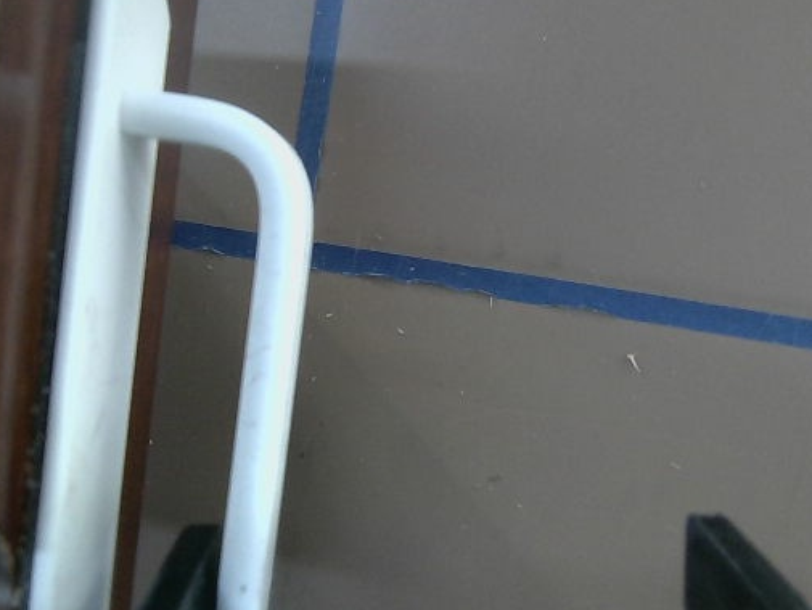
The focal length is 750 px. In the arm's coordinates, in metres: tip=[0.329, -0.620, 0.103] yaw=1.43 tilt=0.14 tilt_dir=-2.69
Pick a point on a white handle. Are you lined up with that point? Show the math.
White handle: at (274, 359)
Going straight down, the gripper lands at: (456, 436)
Offset right in the picture ≈ -0.025 m
Offset up in the picture ≈ 0.044 m
Picture right, in the arm's axes = (cos(yaw), sin(yaw)) = (cos(1.43), sin(1.43)) = (0.140, 0.990)
Picture up, in the arm's axes = (-sin(yaw), cos(yaw)) = (-0.990, 0.140)
Move = offset right · picture right + offset up · picture up = -0.025 · (0.140, 0.990) + 0.044 · (-0.990, 0.140) = (-0.047, -0.019) m
Goal = tip + move = (0.329, -0.620) + (-0.047, -0.019) = (0.282, -0.639) m
Distance to move = √((-0.047)² + (-0.019)²) = 0.051 m
Lined up (within 0.02 m)? 0.051 ≥ 0.02, so no
